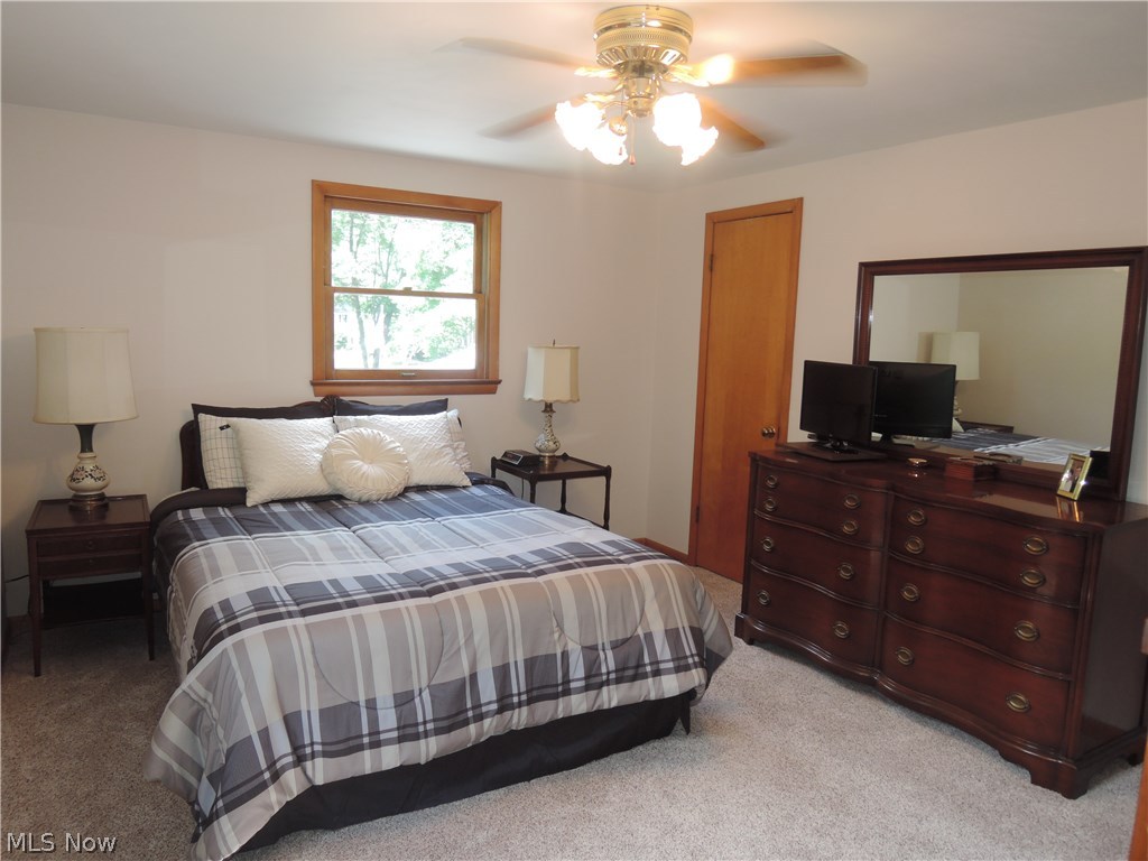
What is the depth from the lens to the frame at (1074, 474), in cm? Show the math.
Opposite edges: (1087, 453), (1071, 500)
Physical span parallel to the image plane ≈ 17.7 cm
Span in the image = √((1087 − 1071)² + (500 − 453)²) = 50 px
Focal length ≈ 800 px
Depth = focal length × physical span / span in the image = 800 × 17.7 / 50 = 283.2 cm
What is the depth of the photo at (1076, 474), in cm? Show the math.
Opposite edges: (1087, 453), (1071, 500)
Physical span parallel to the image plane ≈ 17.6 cm
Span in the image = √((1087 − 1071)² + (500 − 453)²) = 50 px
Depth = focal length × physical span / span in the image = 800 × 17.6 / 50 = 281.6 cm
